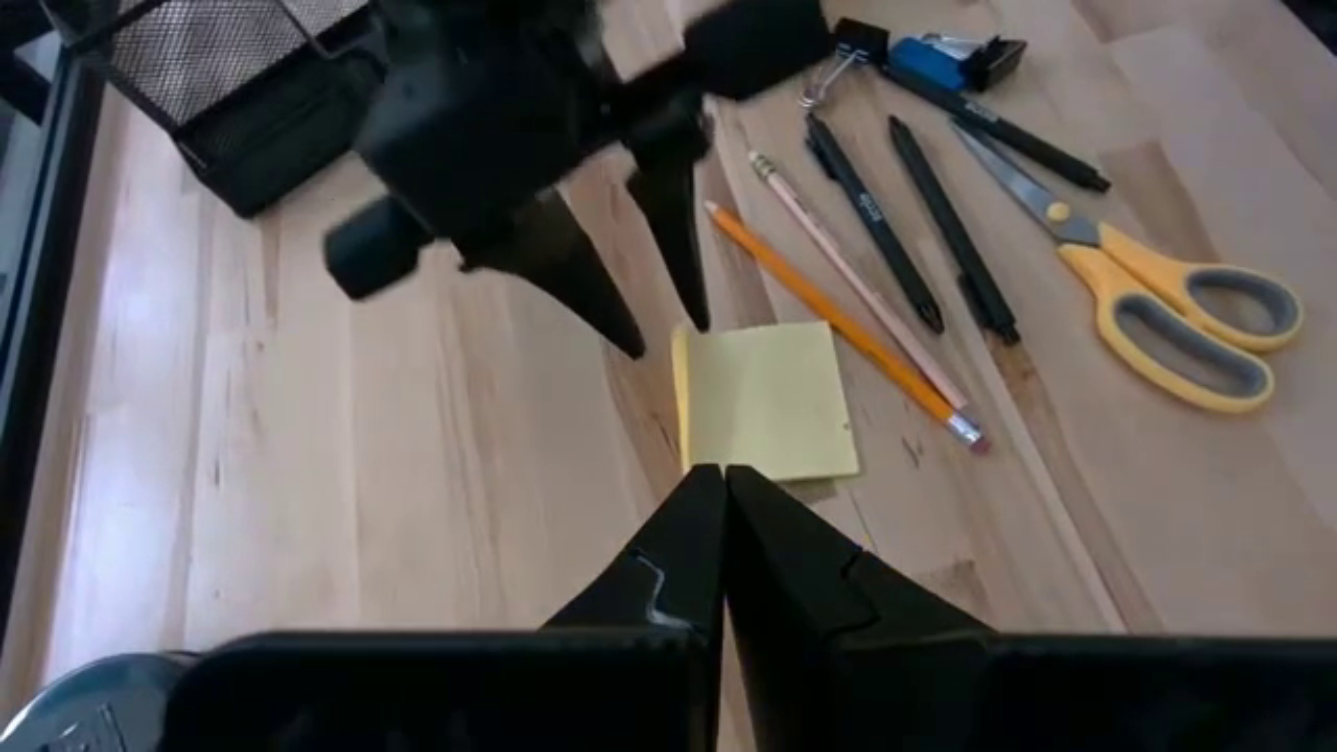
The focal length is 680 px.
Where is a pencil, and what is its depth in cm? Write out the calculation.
Location: (903, 374)
Endpoints: (706, 202), (987, 449)
Size in pixels = √((987 - 706)² + (449 - 202)²) = 374 px
Physical size ≈ 18.7 cm
Depth = focal length · physical size / size in pixels = 680 · 18.7 / 374 = 34.0 cm
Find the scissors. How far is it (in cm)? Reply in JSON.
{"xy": [1150, 289], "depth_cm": 30.7}
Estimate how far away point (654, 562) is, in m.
0.072
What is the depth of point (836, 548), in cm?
7.5
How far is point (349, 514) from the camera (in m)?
0.330
